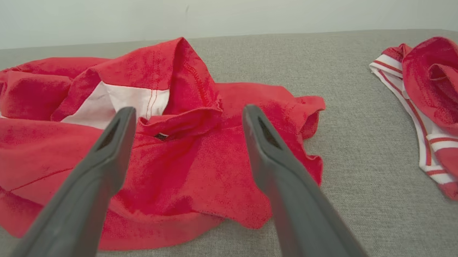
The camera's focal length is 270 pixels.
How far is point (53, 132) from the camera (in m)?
0.20
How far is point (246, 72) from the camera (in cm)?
33.3
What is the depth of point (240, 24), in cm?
61.8
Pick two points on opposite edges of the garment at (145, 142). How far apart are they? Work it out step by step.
Real size ~ 15.3 cm
Edges: (131, 52), (161, 246)
Size in pixels = sqrt((161 - 131)**2 + (246 - 52)**2) = 196 px
